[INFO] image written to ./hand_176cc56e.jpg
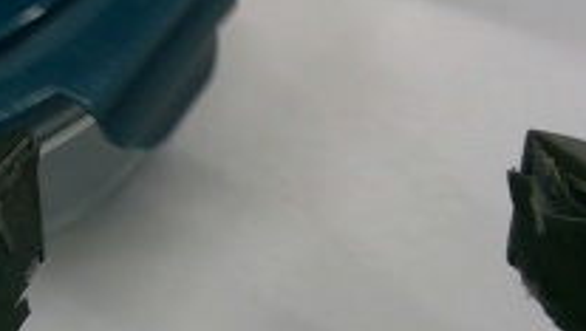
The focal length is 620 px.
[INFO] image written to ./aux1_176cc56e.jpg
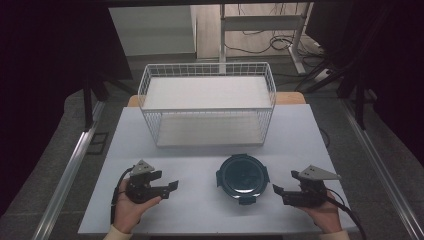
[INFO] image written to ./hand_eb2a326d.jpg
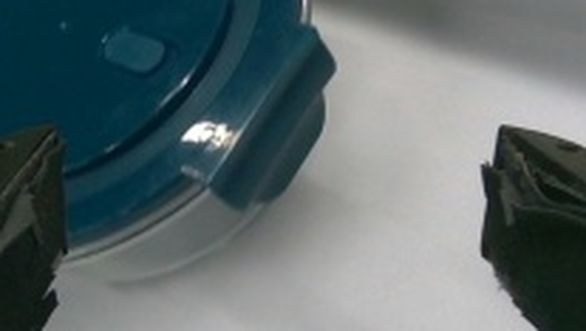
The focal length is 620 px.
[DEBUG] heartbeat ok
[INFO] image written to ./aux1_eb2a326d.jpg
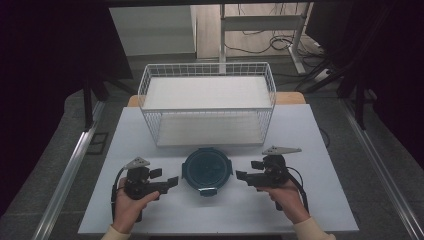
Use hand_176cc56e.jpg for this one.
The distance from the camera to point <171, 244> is 7 in.
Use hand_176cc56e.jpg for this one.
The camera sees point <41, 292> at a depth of 6 in.
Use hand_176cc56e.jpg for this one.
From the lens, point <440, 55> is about 8 in away.
